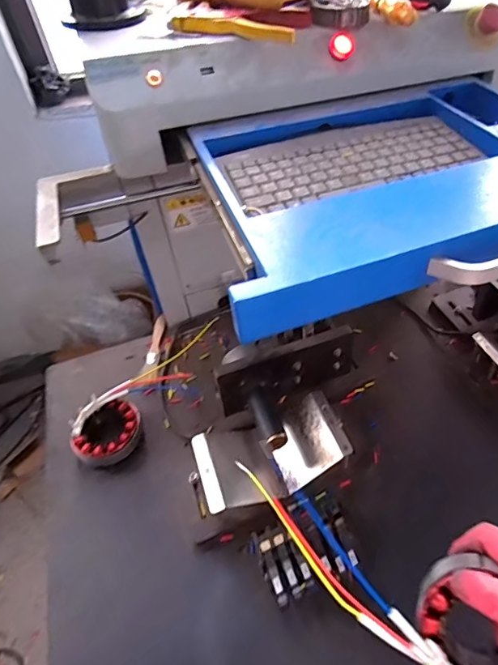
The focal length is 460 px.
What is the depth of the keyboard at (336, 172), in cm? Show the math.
Edge pixels: (232, 189), (457, 132)
Physical size parallel to the image plane ≈ 26.6 cm
Apparent size = sqrt((457 - 232)^2 + (189 - 132)^2) = 232 px
Distance = focal length * physical size / apparent size = 460 * 26.6 / 232 = 52.7 cm
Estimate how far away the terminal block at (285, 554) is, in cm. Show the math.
Edge pixels: (260, 567), (350, 532)
Physical size parallel to the image plane ≈ 11.2 cm
Apparent size = sqrt((350 - 260)^2 + (567 - 532)^2) = 97 px
Distance = focal length * physical size / apparent size = 460 * 11.2 / 97 = 53.1 cm
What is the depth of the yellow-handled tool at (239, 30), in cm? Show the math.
Edge pixels: (169, 21), (295, 33)
Physical size parallel to the image plane ≈ 15.0 cm
Apparent size = sqrt((295 - 169)^2 + (33 - 21)^2) = 127 px
Distance = focal length * physical size / apparent size = 460 * 15.0 / 127 = 54.3 cm
